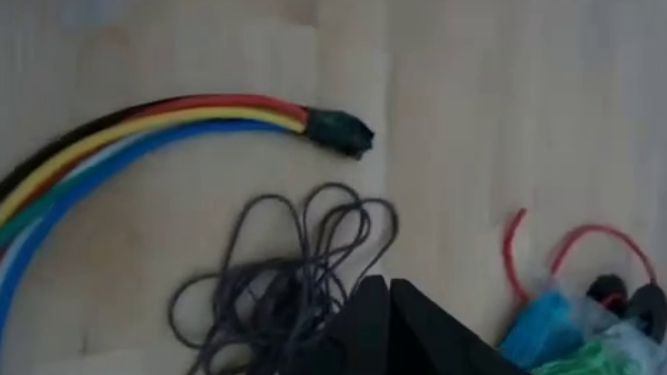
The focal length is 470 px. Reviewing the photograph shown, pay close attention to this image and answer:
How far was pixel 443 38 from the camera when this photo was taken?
0.921ft

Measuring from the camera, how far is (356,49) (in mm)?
252

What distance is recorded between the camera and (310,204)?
242mm

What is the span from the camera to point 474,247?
0.992ft

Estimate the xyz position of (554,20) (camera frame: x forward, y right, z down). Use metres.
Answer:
(0.327, 0.154, -0.116)

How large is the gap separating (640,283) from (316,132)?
35.4 cm

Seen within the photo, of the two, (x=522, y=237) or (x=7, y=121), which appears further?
(x=522, y=237)

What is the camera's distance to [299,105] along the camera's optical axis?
23.7cm

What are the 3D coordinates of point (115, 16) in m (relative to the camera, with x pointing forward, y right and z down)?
(0.196, -0.090, -0.070)

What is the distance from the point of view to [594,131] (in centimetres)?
35.9

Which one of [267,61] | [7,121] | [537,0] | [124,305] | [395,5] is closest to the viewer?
[7,121]

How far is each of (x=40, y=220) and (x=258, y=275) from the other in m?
0.096

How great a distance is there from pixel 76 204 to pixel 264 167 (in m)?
0.084

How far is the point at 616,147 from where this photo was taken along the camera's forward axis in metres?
0.374

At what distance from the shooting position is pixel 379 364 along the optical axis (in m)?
0.062

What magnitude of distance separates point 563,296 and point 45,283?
31.4 cm

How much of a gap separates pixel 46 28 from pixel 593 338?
0.365m

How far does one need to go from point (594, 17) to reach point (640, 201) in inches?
6.44

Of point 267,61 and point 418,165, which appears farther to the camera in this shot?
point 418,165

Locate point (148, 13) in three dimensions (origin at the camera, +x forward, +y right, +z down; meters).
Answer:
(0.202, -0.079, -0.074)

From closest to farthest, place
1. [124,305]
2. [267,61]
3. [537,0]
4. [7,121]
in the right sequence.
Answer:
[7,121], [124,305], [267,61], [537,0]

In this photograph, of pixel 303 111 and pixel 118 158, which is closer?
pixel 118 158

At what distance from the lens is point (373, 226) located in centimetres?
26.2
